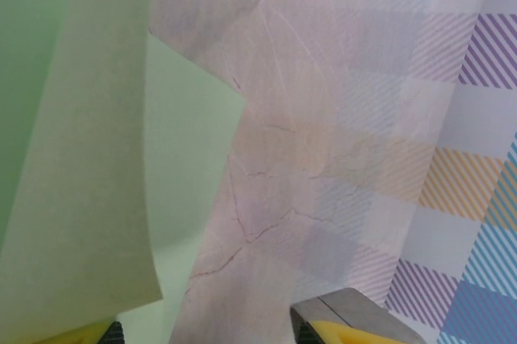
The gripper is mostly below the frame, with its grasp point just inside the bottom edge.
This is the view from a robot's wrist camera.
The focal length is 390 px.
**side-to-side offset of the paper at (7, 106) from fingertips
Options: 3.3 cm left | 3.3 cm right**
3.3 cm left

